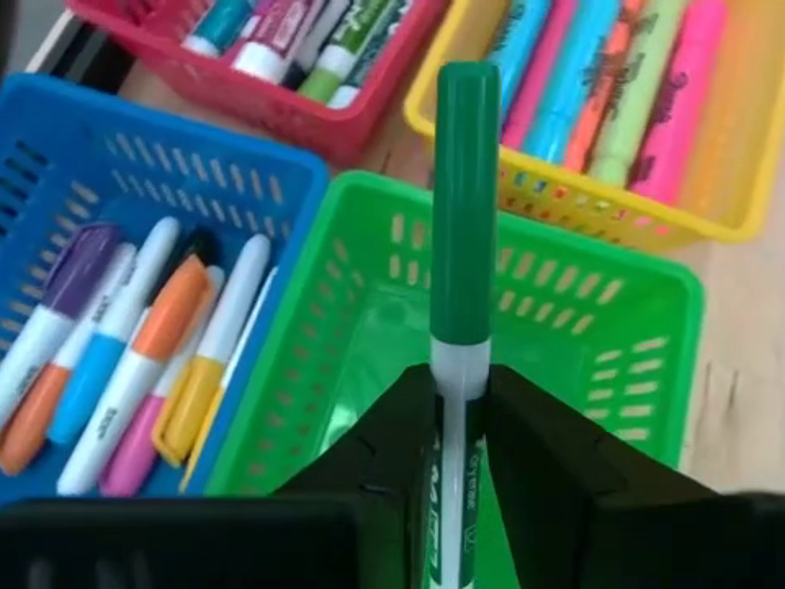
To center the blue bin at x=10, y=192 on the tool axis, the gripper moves 147mm to the left and 29mm up.
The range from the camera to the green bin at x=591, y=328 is 188mm.
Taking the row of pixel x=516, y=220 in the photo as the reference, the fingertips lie below it.
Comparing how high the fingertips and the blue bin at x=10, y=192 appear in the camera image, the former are lower.
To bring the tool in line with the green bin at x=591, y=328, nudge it right.
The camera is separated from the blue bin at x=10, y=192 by 178mm.
